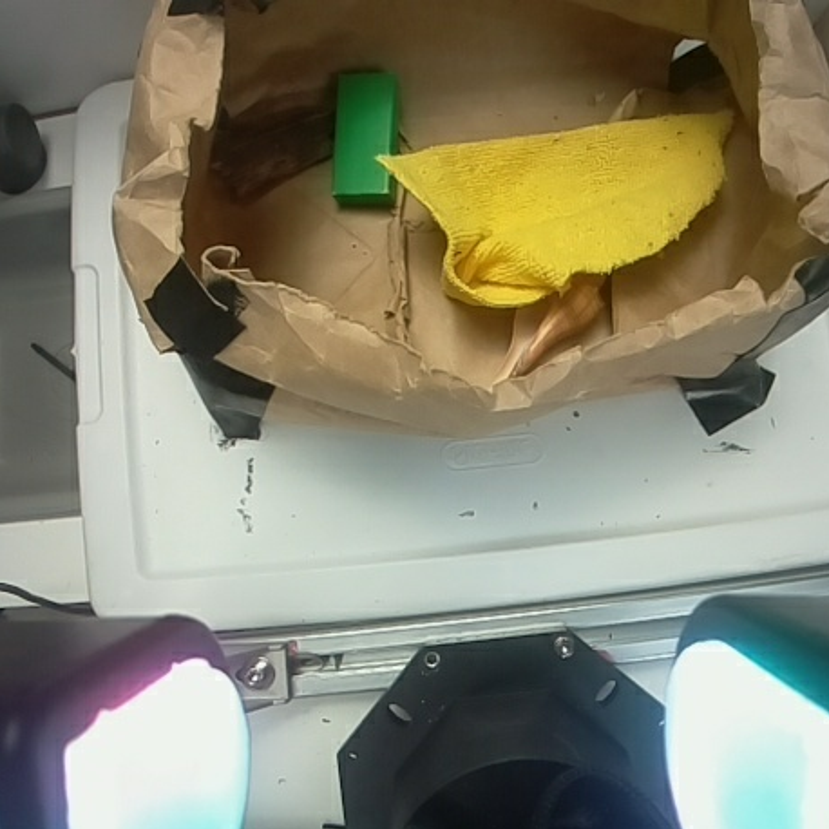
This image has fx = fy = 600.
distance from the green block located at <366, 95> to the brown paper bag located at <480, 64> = 62mm
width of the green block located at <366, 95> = 30mm
